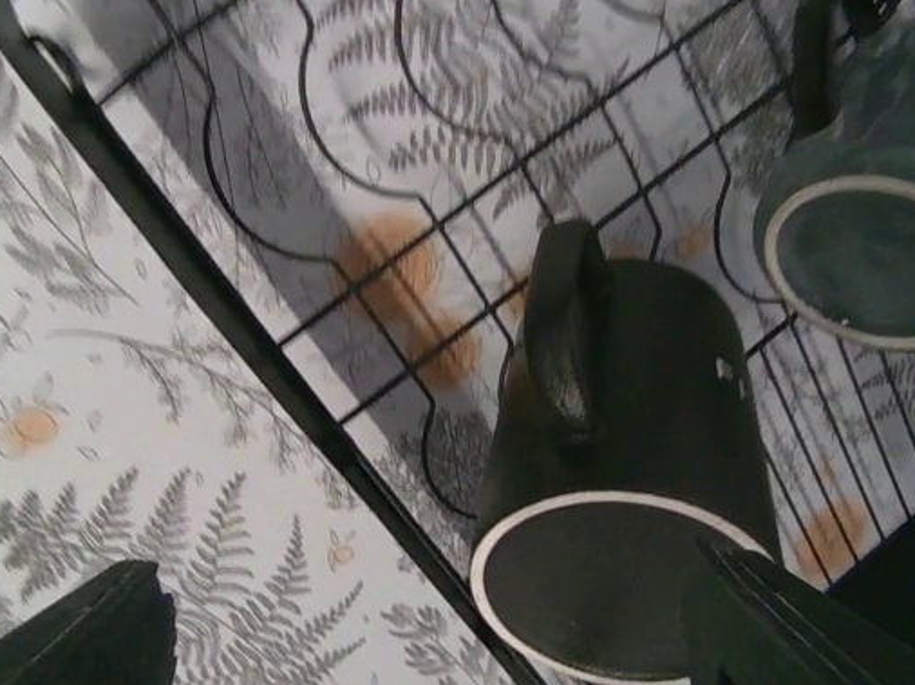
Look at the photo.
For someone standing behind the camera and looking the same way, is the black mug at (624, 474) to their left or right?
right
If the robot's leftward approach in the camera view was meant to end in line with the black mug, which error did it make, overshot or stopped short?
overshot
